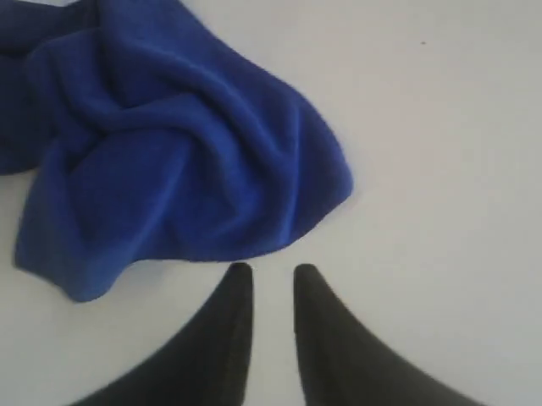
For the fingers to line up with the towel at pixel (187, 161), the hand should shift 2.0 in to the left.
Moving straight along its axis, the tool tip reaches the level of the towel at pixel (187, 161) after 5.5 in.
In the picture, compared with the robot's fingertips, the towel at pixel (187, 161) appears higher.
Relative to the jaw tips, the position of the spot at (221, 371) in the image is lower.
